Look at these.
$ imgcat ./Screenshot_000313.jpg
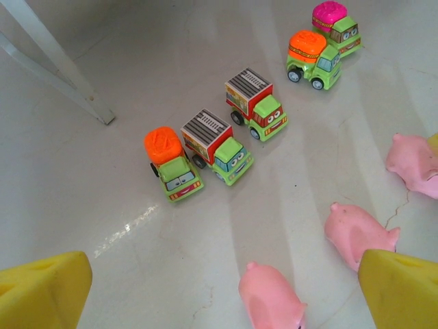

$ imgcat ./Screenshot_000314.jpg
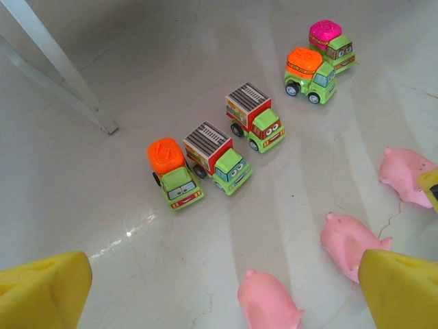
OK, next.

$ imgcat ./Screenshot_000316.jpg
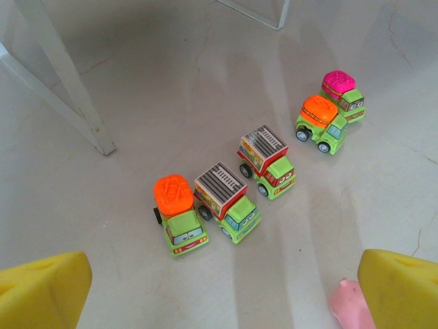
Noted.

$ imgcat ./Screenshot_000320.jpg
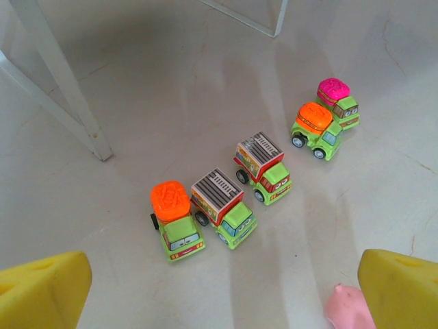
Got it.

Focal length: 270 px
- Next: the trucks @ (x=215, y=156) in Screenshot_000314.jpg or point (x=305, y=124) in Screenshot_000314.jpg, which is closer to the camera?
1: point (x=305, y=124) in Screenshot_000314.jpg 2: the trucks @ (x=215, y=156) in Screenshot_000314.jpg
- 2
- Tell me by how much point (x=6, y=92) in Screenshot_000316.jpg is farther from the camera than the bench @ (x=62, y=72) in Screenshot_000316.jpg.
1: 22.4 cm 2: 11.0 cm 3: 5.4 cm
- 2
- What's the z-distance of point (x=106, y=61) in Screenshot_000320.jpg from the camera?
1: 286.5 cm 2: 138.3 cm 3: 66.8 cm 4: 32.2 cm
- 4
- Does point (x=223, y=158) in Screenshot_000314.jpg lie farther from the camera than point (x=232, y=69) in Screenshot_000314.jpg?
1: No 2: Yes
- 1
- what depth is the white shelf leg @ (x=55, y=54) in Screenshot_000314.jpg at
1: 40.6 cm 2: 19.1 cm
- 2
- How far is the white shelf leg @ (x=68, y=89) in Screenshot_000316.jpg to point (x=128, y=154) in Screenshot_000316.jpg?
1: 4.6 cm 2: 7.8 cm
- 2
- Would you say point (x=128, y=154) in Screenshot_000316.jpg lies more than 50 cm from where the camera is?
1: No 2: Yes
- 1
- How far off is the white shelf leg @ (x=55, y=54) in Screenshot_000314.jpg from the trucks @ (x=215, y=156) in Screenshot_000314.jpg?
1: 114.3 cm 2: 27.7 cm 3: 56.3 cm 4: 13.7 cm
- 4
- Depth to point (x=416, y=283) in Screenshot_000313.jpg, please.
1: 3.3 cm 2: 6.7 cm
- 2
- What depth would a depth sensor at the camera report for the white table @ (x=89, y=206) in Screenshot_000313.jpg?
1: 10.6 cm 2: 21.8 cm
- 2
